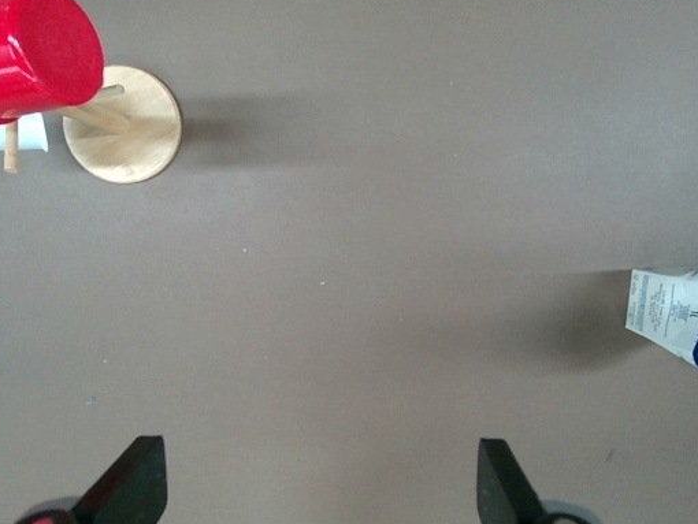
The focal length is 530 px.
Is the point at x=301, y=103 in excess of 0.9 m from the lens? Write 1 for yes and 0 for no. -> 0
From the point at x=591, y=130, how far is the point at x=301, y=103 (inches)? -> 12.9 in
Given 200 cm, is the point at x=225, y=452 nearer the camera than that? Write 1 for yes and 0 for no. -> 1
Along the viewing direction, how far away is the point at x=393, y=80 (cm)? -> 58.5 cm
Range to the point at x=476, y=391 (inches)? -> 24.6 in
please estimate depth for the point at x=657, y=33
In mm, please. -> 583 mm
